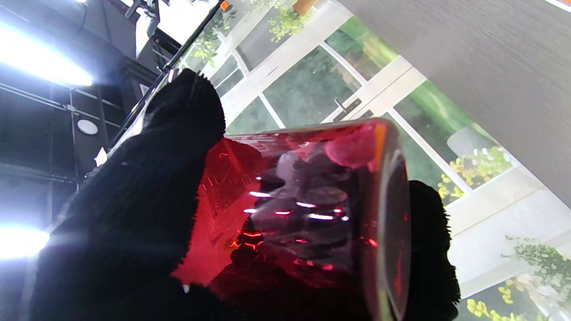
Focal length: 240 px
> Looking at this photo, is pixel column 460, row 70 or pixel column 334, row 48 farther from where the picture was taken?
pixel column 334, row 48
> Give the depth of pixel column 26, row 209 relative to the camera. I need it in mm. Just the number.
1999
> camera-to-pixel column 309, row 22 minus camera-to-pixel column 476, row 174, in mm? Just the number.
271
> how far is it pixel column 26, row 209 to pixel column 511, row 172
I need it in mm. Just the number.
2975
> Give the depth of pixel column 276, row 24 relative to the camera. I need it in mm. Just the number.
752
> need distance pixel column 276, row 24 to pixel column 334, row 48
I need it in mm. Just the number.
249
> Determine whether pixel column 511, row 172 is located at a distance greater than 640 mm from the camera. Reply YES or NO.
NO
> Now find how far pixel column 460, row 70 is from pixel column 309, row 22. I need it in mm. Just the number.
462
